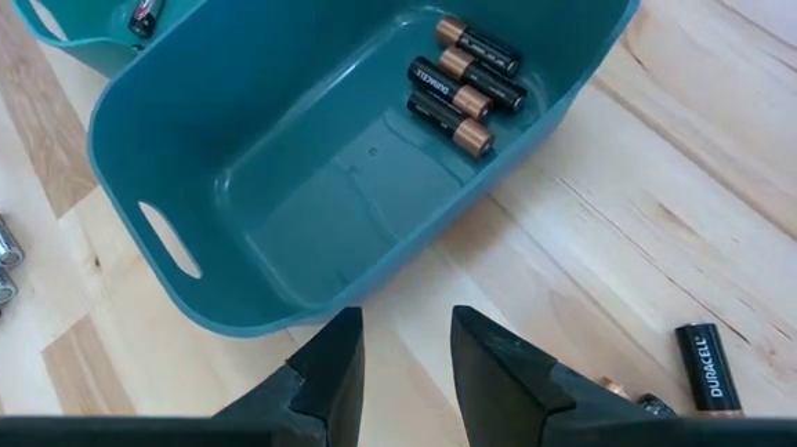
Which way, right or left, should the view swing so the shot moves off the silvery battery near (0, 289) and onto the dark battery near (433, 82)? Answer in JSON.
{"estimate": "right"}
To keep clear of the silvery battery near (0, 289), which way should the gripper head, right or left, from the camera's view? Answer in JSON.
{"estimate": "right"}
